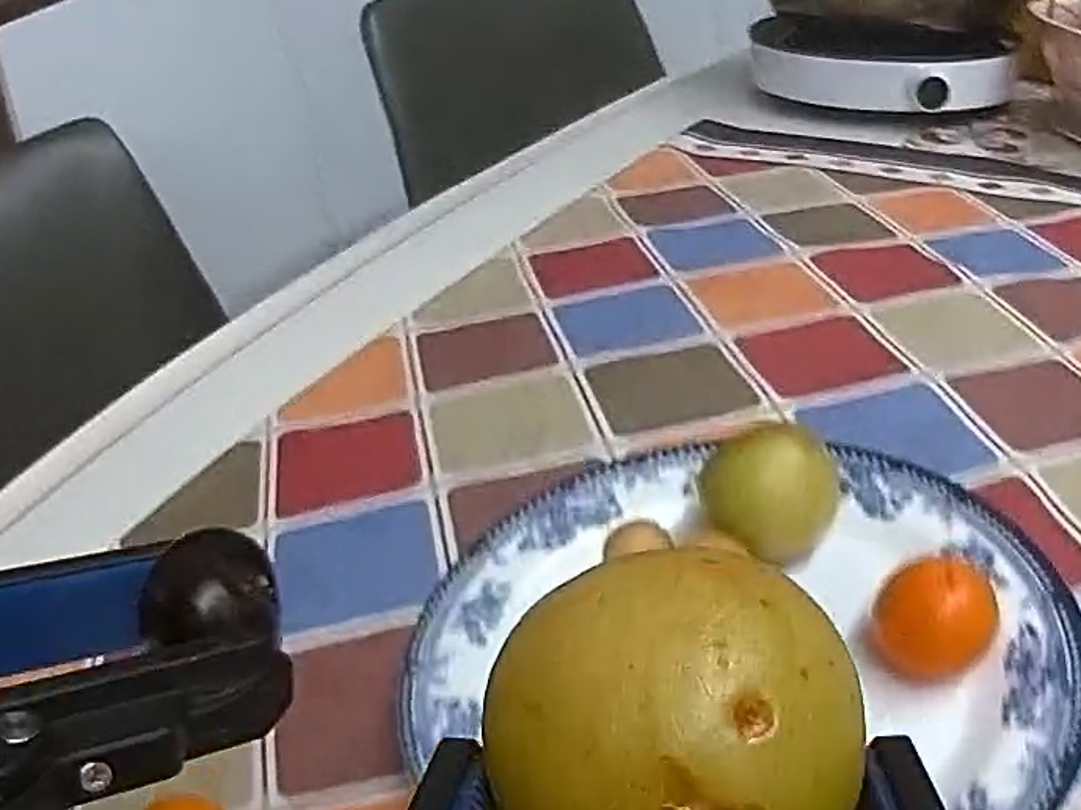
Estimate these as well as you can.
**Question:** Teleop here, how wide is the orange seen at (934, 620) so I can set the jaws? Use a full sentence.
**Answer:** Side to side, the width of the orange seen at (934, 620) is about 1.6 inches.

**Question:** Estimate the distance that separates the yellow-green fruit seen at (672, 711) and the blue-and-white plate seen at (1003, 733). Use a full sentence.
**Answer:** Measured point to point, the yellow-green fruit seen at (672, 711) and the blue-and-white plate seen at (1003, 733) are 8.0 inches apart.

